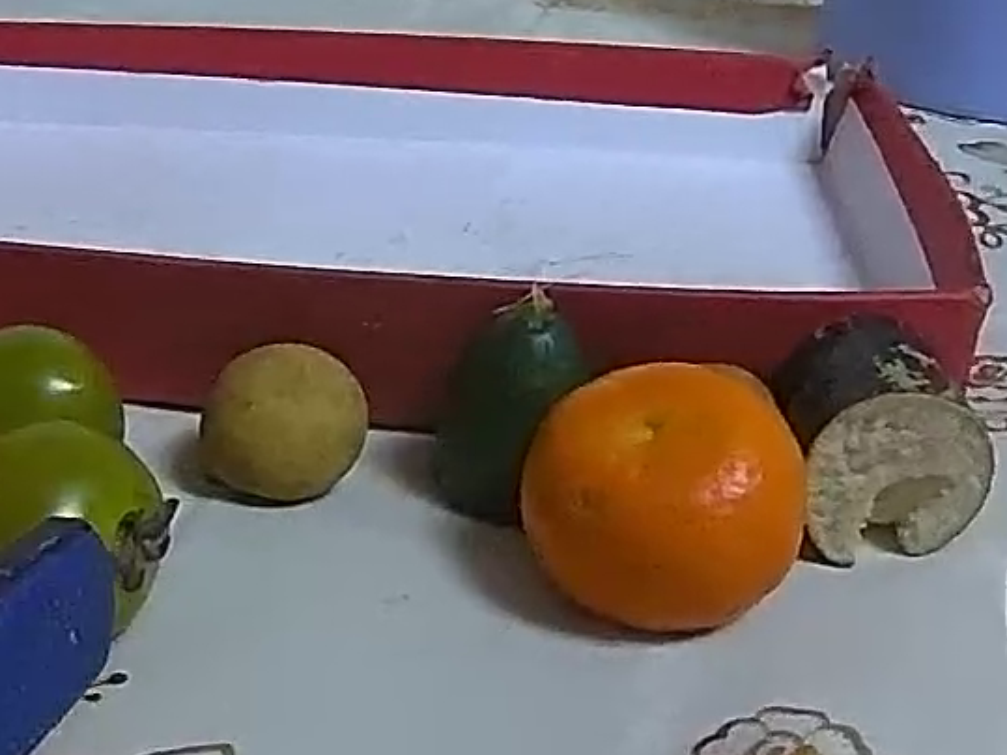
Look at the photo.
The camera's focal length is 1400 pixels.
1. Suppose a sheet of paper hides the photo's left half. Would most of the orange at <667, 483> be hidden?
no
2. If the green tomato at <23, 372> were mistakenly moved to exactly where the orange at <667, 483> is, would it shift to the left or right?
right
